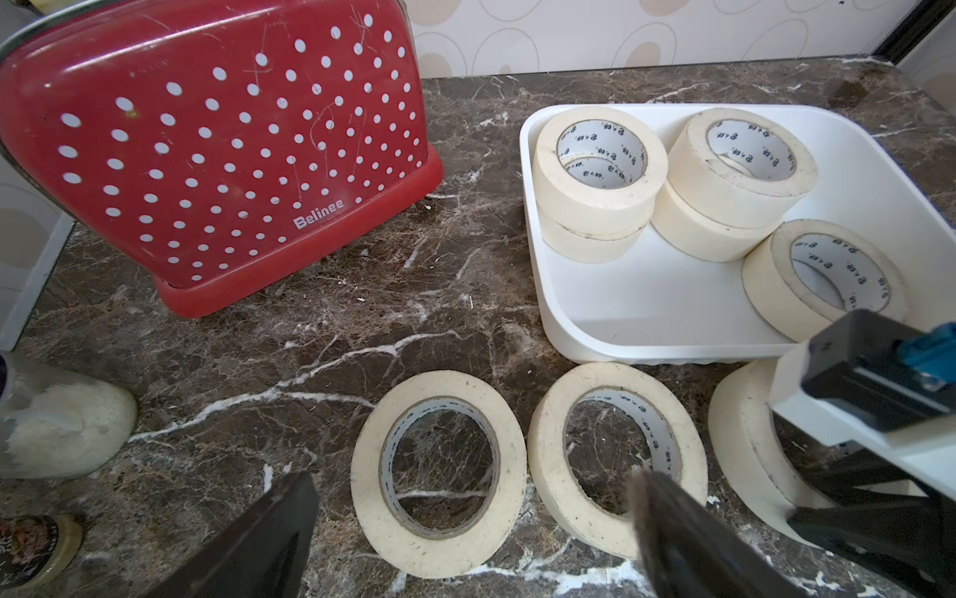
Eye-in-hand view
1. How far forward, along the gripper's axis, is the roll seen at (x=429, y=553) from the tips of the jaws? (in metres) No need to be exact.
0.05 metres
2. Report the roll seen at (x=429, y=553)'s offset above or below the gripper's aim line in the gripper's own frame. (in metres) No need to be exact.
Down: 0.13 metres
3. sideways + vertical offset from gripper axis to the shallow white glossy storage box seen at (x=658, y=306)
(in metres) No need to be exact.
Right: 0.18 metres, then down: 0.06 metres
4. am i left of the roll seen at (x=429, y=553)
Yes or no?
No
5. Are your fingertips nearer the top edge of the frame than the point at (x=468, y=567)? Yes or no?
Yes
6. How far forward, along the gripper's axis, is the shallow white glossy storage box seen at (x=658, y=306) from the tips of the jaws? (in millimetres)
219 millimetres
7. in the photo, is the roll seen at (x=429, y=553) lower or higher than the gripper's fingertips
Lower
